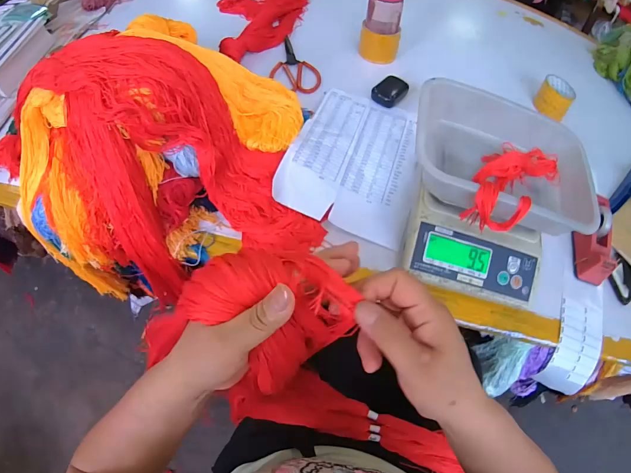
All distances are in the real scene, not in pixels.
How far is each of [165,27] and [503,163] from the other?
0.552 meters

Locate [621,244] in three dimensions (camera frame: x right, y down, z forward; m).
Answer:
(0.592, -0.003, 0.524)

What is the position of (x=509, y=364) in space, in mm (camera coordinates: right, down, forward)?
(495, 309, 791)

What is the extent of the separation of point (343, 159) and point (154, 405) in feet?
1.446

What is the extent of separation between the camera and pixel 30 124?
1.331 ft

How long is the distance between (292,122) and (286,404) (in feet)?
1.431

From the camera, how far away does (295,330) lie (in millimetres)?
269

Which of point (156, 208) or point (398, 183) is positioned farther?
point (398, 183)

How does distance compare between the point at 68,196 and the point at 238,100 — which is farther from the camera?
the point at 238,100

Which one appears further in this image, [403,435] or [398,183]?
[398,183]

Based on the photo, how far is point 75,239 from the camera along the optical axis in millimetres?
464

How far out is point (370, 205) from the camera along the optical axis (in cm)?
53.7

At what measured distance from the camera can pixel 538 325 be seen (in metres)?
0.454

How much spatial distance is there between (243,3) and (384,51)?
0.402 metres

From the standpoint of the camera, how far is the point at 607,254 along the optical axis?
0.462 metres

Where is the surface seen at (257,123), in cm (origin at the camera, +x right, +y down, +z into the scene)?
(-8.7, -17.6, 54.3)

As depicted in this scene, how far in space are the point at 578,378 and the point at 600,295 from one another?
0.473 feet

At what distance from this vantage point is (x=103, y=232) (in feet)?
1.562

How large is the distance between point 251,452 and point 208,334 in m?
0.354

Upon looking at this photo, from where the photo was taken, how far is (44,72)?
375 mm

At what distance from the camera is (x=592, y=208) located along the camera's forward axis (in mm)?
393
